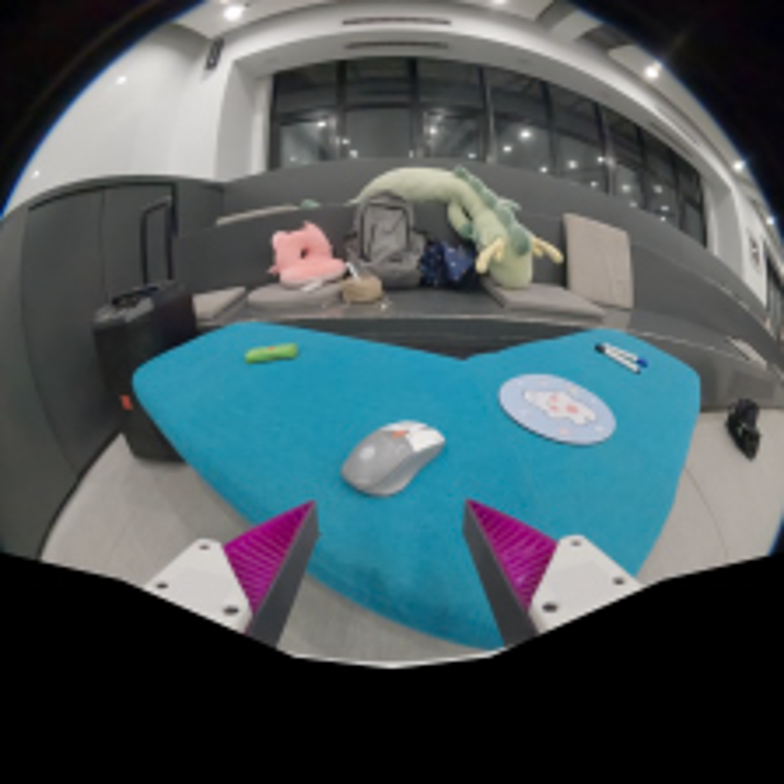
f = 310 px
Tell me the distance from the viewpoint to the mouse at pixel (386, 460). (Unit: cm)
30.4
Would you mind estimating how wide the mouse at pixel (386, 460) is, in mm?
59
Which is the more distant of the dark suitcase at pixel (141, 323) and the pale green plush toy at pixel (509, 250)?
pale green plush toy
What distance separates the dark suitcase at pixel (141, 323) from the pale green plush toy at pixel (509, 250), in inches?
50.0
